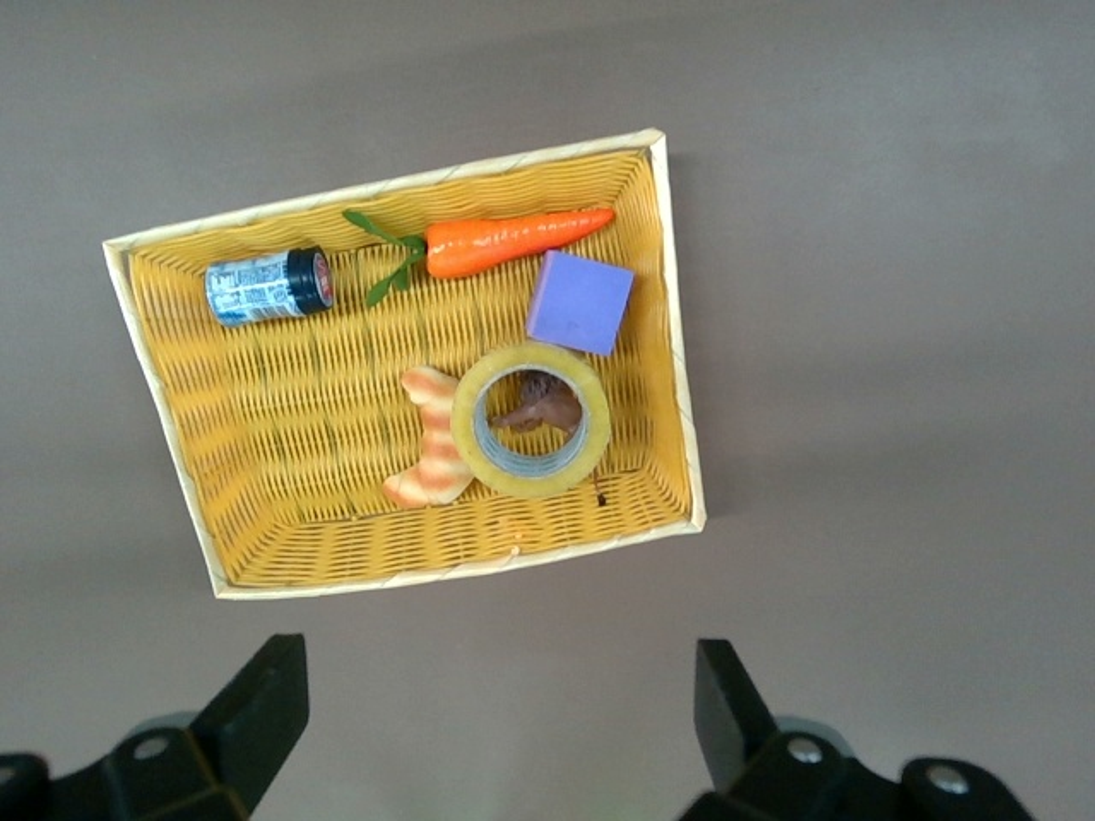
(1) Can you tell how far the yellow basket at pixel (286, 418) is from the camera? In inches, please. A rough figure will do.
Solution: It's 21 inches away.
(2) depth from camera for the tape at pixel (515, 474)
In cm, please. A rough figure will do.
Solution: Estimated at 48 centimetres.
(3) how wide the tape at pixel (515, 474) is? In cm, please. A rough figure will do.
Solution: It measures about 11 centimetres.
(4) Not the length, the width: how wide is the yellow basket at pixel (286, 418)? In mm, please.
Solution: Somewhere near 376 millimetres.
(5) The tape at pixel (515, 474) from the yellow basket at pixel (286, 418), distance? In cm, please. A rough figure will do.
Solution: About 21 centimetres.
